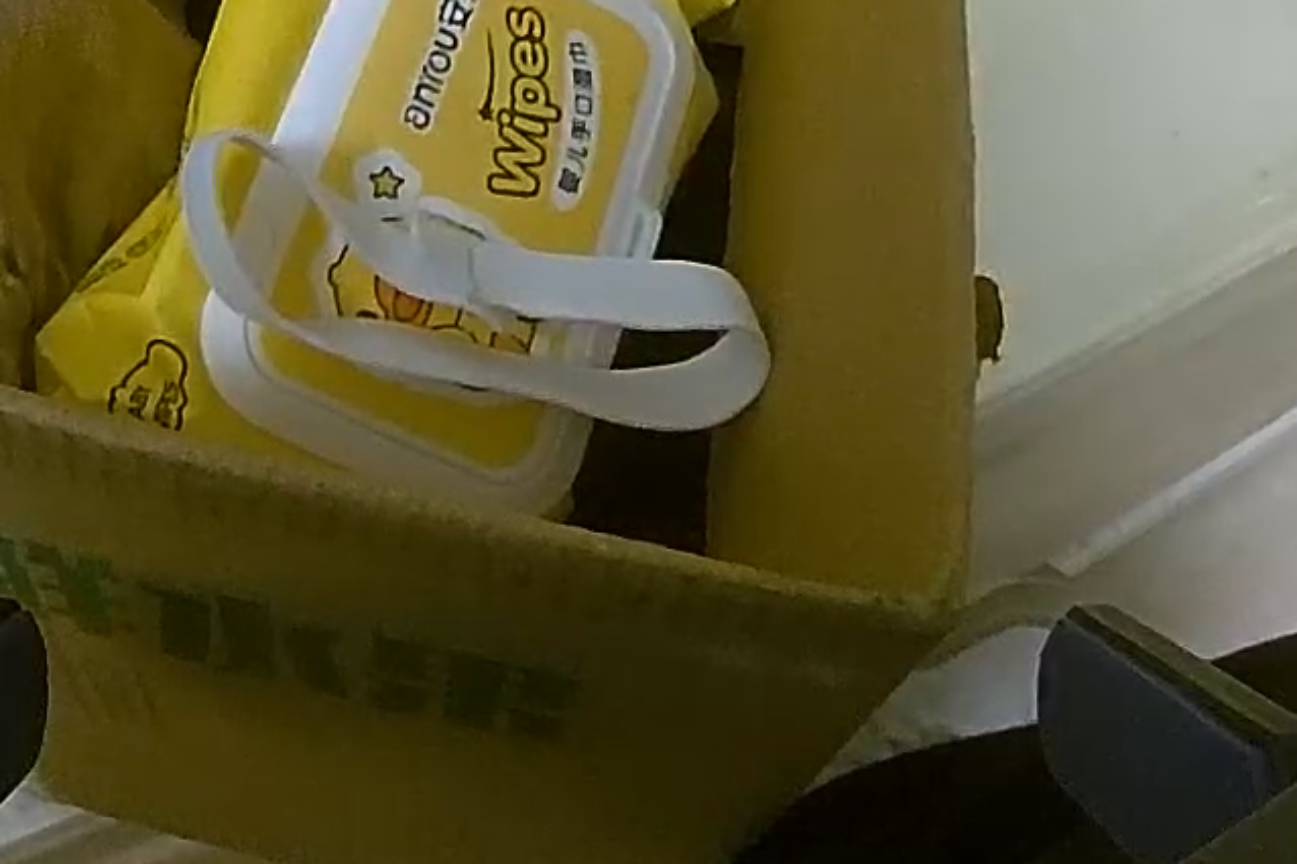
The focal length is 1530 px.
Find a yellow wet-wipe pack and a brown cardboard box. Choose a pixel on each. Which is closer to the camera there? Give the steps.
Yellow wet-wipe pack: at (450, 106), depth ≈ 23.4 cm
Brown cardboard box: at (303, 665), depth ≈ 17.9 cm
Depths: 17.9 < 23.4
Closer: brown cardboard box
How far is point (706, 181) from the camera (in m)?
0.281
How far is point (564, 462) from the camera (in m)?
0.232
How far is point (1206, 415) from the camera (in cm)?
43.6
